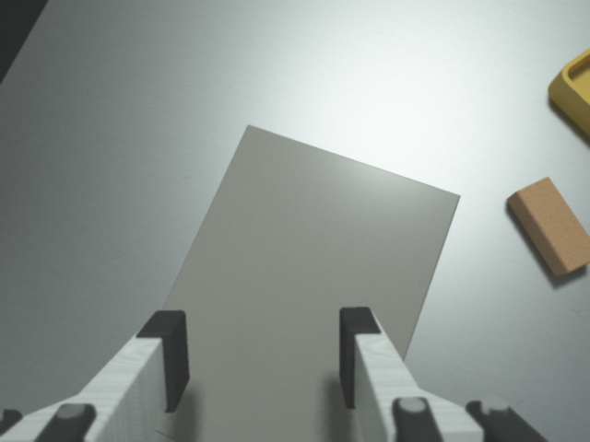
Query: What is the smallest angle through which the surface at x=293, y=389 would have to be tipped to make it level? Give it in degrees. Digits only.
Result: 0
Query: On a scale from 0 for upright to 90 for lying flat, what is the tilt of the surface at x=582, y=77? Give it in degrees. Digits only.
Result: 90
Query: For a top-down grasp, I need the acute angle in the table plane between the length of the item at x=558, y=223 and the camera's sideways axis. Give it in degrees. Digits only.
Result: 66
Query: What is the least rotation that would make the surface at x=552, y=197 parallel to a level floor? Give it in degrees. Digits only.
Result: 0
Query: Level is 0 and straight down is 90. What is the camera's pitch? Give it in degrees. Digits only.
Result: 74
